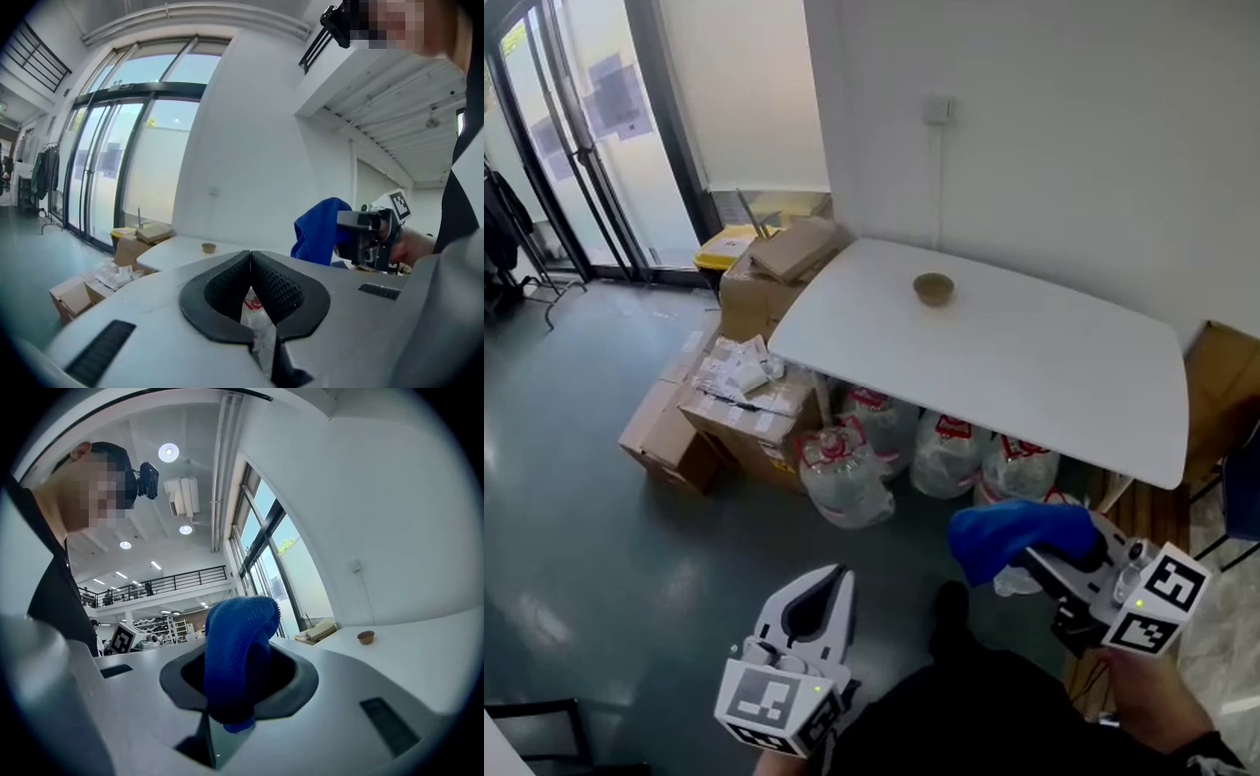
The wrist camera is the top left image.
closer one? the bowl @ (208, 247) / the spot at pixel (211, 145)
The bowl @ (208, 247) is the nearer one.
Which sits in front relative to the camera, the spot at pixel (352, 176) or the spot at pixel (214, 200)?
The spot at pixel (214, 200) is closest.
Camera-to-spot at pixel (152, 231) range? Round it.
Maybe 92 cm.
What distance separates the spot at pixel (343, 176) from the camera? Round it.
Around 141 cm.
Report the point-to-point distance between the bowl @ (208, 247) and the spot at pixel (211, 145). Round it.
I get 96 cm.
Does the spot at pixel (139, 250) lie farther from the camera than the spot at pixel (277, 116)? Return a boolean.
false
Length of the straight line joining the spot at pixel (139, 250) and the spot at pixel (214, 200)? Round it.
About 78 cm apart.
